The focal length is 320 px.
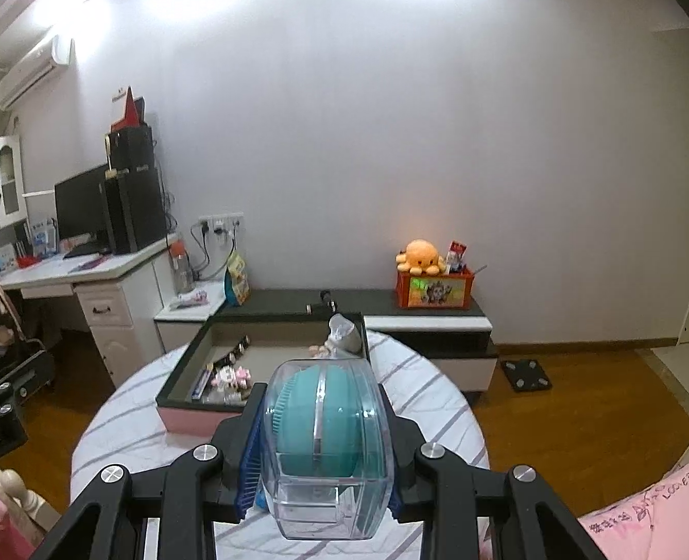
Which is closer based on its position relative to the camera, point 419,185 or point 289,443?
point 289,443

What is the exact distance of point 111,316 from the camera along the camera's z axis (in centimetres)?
106.6

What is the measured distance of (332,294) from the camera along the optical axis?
1501mm

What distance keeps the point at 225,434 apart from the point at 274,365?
1.396ft

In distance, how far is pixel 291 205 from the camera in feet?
4.704

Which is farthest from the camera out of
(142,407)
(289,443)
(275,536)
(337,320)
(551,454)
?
(551,454)

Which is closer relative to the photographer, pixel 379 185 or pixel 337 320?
pixel 337 320

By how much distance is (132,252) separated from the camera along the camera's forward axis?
118.1 centimetres

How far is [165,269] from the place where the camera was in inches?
53.13

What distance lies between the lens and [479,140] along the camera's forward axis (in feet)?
4.230

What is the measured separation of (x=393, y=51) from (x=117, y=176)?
1326 millimetres

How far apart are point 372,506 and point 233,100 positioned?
1.577 metres

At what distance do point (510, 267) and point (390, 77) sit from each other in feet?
3.571

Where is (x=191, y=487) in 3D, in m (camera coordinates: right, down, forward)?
(-0.034, 0.046, 0.054)

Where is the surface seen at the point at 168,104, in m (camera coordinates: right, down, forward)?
(-0.847, -0.915, 1.244)

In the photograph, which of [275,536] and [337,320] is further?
[337,320]

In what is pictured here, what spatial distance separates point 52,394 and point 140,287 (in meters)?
1.079

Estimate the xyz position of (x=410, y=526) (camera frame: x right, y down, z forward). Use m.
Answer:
(0.071, 0.234, 0.234)

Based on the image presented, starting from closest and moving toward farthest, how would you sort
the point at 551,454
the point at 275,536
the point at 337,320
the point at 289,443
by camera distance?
the point at 289,443
the point at 275,536
the point at 337,320
the point at 551,454

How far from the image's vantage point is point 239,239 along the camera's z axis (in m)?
1.495

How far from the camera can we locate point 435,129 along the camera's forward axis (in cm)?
128.7

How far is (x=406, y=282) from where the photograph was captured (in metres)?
1.325

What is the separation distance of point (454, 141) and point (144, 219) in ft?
4.773
